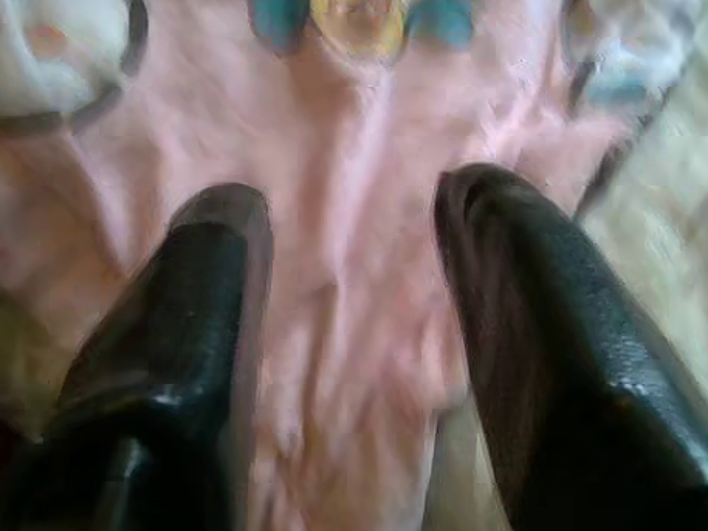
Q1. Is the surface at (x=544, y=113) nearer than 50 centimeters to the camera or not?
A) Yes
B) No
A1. A

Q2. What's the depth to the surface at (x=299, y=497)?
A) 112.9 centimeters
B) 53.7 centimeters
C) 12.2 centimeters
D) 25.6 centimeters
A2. D

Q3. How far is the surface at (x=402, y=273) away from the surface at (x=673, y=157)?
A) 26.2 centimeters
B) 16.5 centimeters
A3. B

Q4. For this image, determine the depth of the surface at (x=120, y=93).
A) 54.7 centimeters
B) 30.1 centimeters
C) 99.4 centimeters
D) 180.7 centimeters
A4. B

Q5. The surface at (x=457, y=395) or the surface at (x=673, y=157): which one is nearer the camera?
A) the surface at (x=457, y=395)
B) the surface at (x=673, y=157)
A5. A

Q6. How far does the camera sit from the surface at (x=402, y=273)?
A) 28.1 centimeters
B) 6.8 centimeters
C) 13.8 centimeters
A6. A

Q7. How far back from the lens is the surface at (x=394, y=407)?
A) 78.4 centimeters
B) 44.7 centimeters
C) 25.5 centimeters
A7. C

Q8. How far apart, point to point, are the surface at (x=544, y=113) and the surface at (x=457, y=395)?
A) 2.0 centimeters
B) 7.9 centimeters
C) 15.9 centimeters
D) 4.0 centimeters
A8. C

